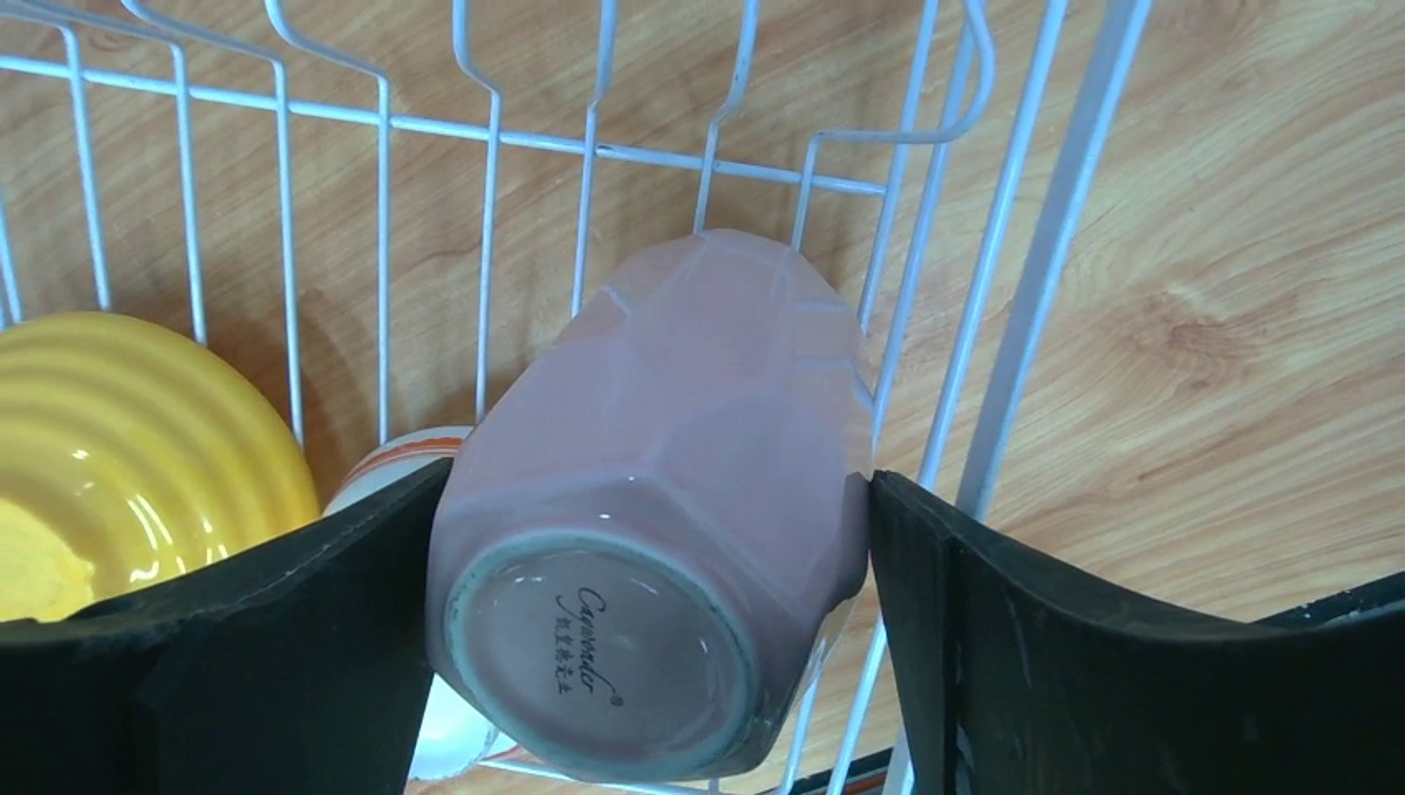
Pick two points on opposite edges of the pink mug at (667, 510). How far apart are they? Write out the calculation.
True size ≈ 7.4 cm
Edges: (443, 495), (869, 525)
Apparent size = √((869 − 443)² + (525 − 495)²) = 427 px
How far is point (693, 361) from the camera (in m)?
0.13
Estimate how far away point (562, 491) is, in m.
0.10
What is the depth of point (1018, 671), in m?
0.08
